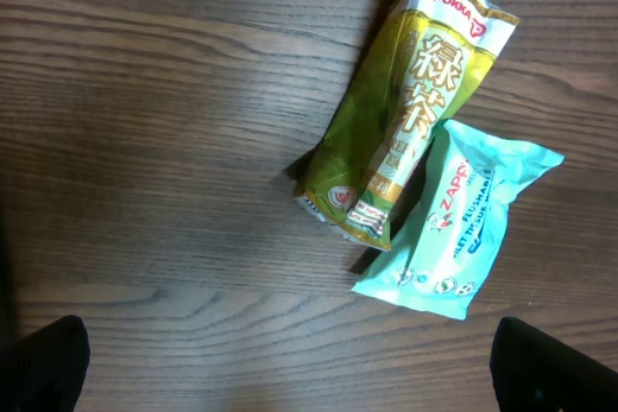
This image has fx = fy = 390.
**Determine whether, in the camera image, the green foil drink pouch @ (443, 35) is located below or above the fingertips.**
above

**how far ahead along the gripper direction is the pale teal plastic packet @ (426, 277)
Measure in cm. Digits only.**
11.8

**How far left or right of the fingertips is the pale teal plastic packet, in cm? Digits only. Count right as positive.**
+8.7

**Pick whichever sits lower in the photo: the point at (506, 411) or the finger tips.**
the point at (506, 411)

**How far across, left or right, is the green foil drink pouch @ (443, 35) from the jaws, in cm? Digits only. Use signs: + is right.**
+7.3

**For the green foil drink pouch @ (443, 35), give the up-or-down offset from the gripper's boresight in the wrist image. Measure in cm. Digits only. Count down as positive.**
-6.4

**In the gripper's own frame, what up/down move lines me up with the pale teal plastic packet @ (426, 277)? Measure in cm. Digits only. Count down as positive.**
+7.1

